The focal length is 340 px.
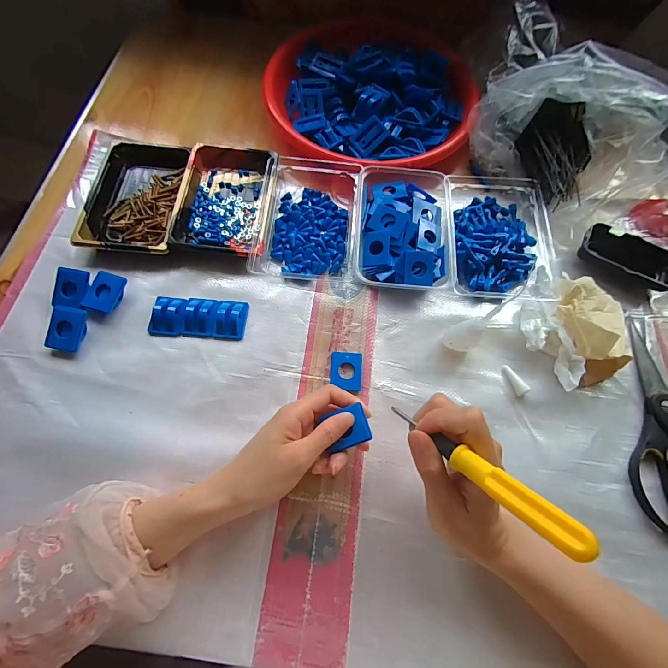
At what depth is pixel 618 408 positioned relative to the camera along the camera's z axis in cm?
36.0

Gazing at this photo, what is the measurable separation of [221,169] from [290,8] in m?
0.362

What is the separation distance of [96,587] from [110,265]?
319 millimetres

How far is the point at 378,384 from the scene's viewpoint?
0.360m

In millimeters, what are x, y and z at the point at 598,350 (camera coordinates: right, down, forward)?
(266, 16, 341)

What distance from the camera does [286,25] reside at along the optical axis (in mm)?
599

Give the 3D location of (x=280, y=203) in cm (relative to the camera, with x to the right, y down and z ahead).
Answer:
(-6.9, -16.9, 44.3)

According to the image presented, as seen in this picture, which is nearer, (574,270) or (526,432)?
(526,432)

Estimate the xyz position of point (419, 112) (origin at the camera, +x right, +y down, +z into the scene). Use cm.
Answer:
(12.0, -31.0, 47.7)

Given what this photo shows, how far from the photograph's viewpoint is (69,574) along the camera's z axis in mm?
225

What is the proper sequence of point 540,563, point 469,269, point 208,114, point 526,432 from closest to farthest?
point 540,563, point 526,432, point 469,269, point 208,114

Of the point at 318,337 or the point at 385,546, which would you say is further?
the point at 318,337

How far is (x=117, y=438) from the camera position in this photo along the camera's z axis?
0.327 metres

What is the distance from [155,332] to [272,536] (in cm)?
24.1

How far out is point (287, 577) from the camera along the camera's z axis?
294mm

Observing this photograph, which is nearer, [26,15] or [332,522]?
[332,522]

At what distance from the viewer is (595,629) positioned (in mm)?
255

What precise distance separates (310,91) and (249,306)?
338mm

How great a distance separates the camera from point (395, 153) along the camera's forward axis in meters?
0.439

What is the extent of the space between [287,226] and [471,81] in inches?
13.62

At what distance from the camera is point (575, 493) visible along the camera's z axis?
324 mm

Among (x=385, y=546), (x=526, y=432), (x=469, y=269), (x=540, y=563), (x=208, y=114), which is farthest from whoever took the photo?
(x=208, y=114)

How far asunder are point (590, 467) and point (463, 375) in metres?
0.148
